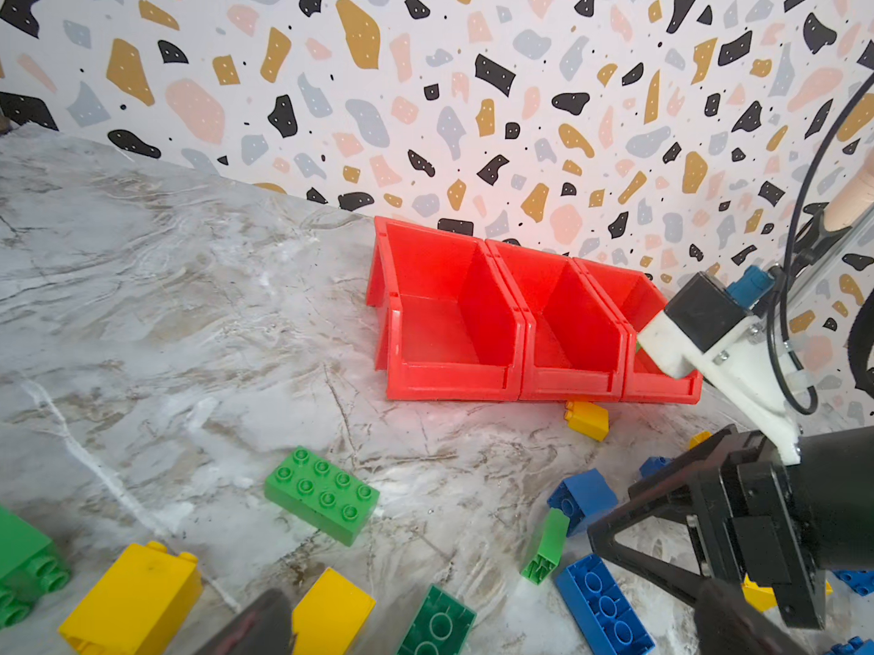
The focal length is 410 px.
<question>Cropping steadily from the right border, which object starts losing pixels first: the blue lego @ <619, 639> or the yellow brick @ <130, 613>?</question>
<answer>The blue lego.</answer>
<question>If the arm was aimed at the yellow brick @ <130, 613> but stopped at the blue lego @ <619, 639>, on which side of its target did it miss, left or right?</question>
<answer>Right.</answer>
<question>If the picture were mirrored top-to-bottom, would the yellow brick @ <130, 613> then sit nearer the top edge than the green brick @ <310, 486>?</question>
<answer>Yes.</answer>
